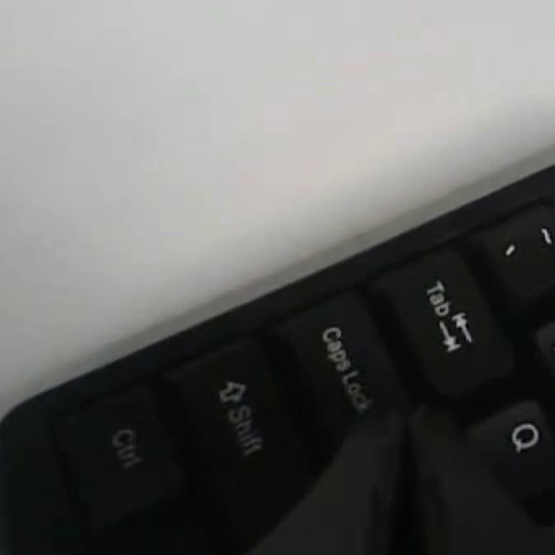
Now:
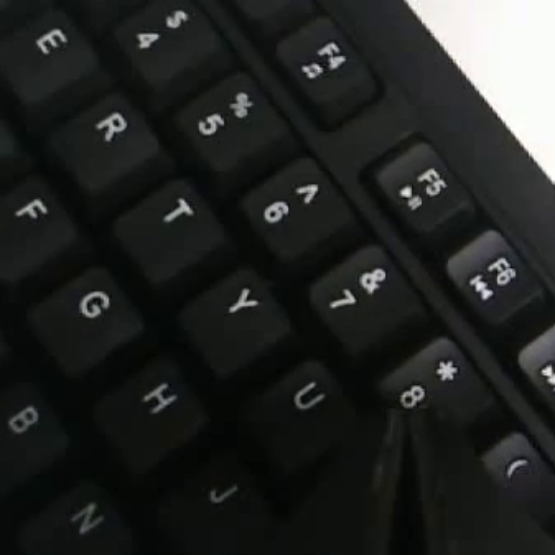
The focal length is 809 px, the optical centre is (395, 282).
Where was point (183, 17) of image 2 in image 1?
out of view
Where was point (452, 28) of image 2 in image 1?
out of view
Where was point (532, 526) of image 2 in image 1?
on the gripper
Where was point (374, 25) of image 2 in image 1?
out of view
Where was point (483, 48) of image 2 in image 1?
out of view
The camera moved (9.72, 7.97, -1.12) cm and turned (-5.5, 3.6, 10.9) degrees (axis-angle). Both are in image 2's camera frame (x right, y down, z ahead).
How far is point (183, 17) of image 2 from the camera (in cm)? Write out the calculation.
Match in image 1: out of view, so can't triangulate
Depth by eye ≈ 14.1 cm
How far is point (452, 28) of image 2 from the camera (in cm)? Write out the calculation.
Match in image 1: out of view, so can't triangulate
Depth by eye ≈ 16.4 cm
